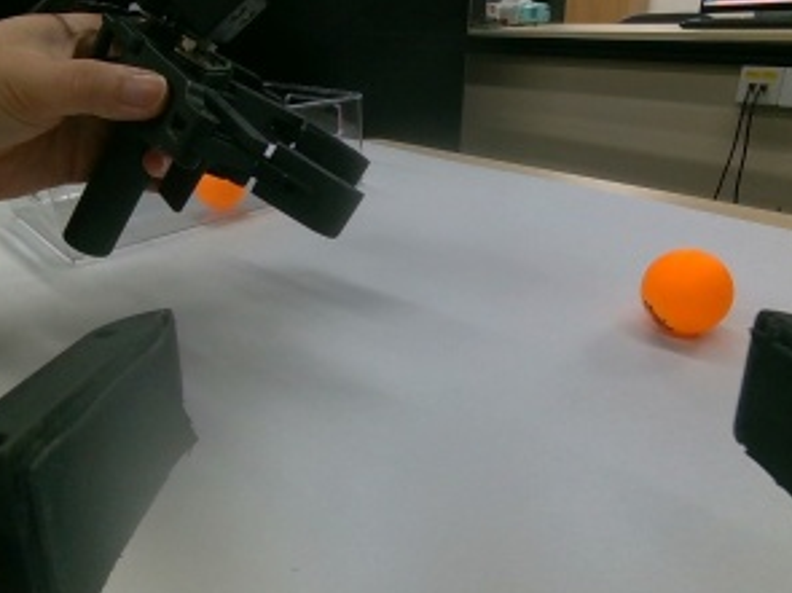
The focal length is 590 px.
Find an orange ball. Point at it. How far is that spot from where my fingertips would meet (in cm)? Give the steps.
Where the fingertips would meet: at (450, 326), depth: about 11.2 cm
Orange ball: at (688, 283), depth: about 25.9 cm
Forward = object depth - fingertip depth = 25.9 - 11.2 = 14.7 cm
Right of the fingertips: about 11.8 cm
Down from the fingertips: about -1.0 cm
Straight-line distance = sqrt(forward^2 + right^2 + down^2) = sqrt(14.7^2 + 11.8^2 + (-1.0)^2) = 18.9 cm
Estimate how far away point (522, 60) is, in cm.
176.0
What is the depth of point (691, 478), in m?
0.195
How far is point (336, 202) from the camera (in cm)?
23.2
